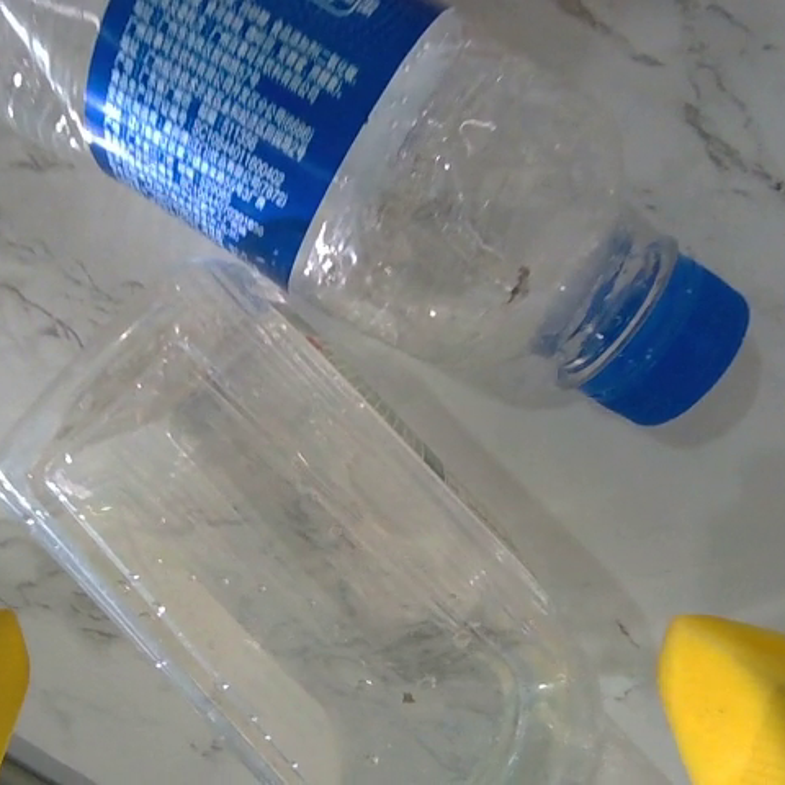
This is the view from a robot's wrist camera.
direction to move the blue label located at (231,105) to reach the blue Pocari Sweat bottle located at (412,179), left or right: right
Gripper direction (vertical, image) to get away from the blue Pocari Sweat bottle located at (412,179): down.
